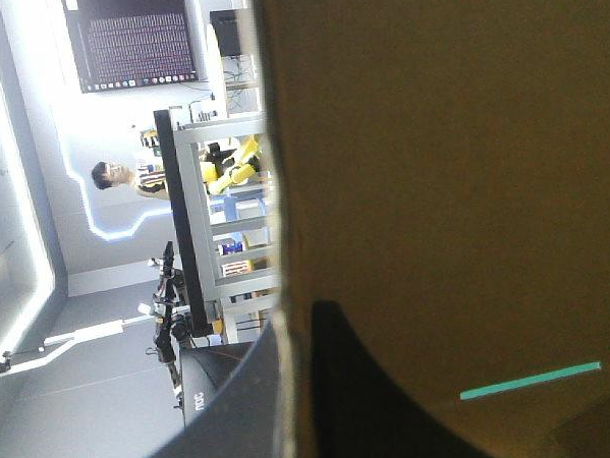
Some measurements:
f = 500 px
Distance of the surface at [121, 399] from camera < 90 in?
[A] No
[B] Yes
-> A
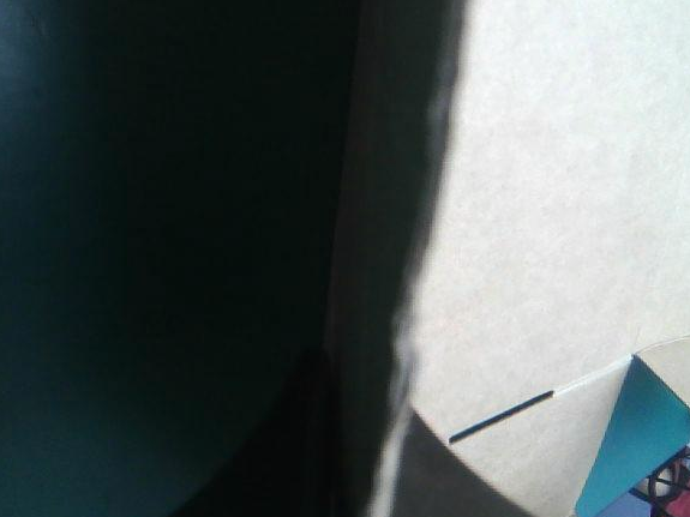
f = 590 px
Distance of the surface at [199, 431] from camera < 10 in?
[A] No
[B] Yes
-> B
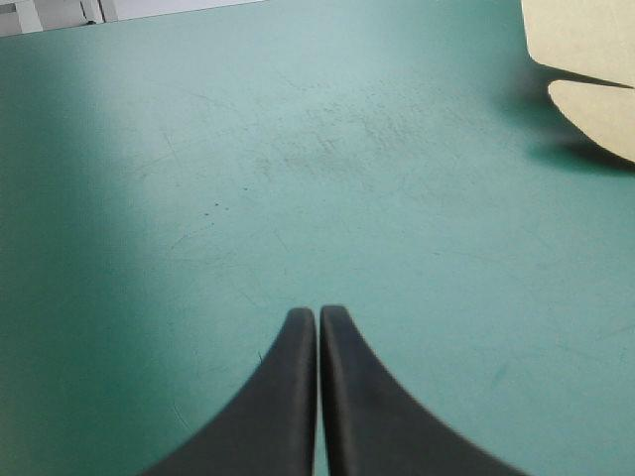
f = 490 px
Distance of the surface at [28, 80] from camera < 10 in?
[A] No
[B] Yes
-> A
